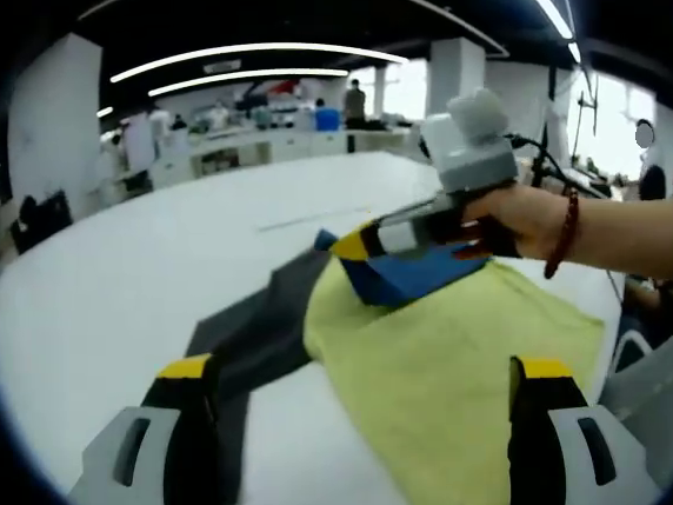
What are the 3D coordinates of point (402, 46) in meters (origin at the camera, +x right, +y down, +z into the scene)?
(1.331, -4.607, 4.014)

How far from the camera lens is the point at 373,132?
2.55 metres

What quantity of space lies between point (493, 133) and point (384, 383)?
22.6 centimetres

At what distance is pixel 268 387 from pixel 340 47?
5.96 meters

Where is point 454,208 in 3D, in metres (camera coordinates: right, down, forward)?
(0.086, -0.032, 0.167)

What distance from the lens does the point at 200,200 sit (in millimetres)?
658

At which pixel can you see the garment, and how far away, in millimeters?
(446, 365), 212 millimeters

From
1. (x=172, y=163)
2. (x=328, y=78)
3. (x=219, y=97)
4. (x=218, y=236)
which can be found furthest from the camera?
(x=328, y=78)

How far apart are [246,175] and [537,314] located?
3.062 ft

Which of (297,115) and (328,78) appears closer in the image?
(297,115)

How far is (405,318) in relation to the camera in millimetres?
270

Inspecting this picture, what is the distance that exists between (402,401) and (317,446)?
8.4cm

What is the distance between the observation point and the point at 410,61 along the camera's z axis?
4.33 metres

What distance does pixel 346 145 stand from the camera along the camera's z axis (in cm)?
246.3

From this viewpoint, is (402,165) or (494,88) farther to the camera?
(494,88)

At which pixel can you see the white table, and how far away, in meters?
[152, 260], 0.391 meters

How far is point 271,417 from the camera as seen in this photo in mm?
177

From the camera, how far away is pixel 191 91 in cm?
446.6

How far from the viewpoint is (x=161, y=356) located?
21.9 cm
